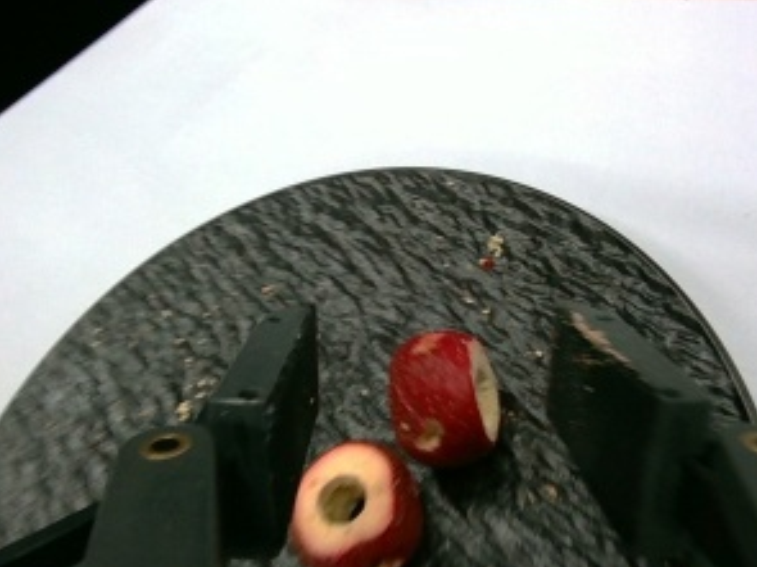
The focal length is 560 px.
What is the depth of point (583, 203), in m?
0.188
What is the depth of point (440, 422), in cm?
11.9
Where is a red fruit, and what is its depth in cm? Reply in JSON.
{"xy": [355, 527], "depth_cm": 11.6}
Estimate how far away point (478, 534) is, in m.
0.126
